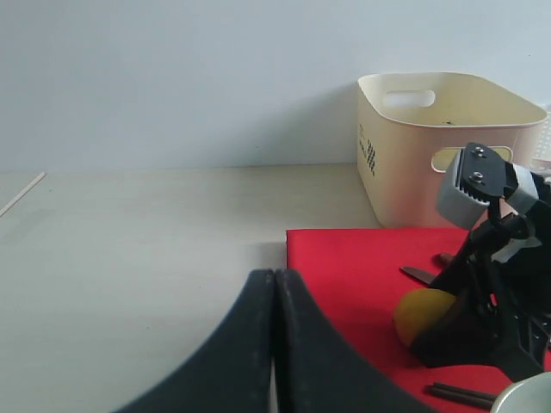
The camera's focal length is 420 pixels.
depth to pixel 401,268 = 15.7 inches
farther from camera (pixel 31,125 vs pixel 102,282) = pixel 31,125
camera range gap pixel 405,92 over pixel 292,366 = 22.1 inches
point-to-point distance pixel 292,366–pixel 405,92 = 24.3 inches
pixel 106,79 distance from viewpoint = 24.2 inches
